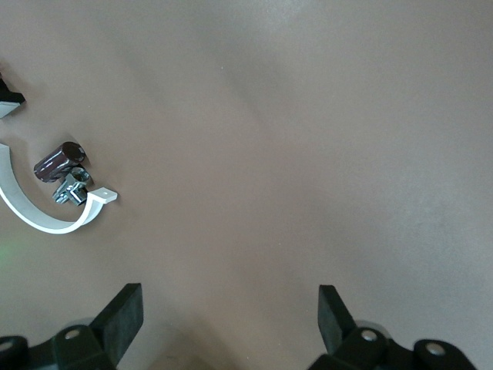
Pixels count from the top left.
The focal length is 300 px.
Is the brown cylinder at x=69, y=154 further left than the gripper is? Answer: Yes.
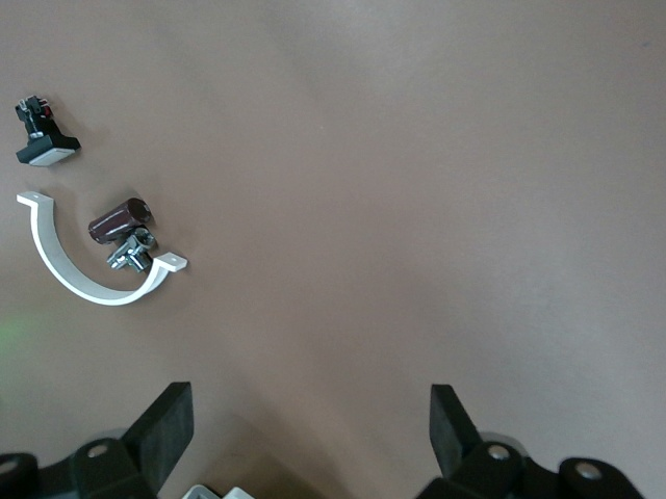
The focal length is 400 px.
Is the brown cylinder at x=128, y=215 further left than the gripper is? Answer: Yes.
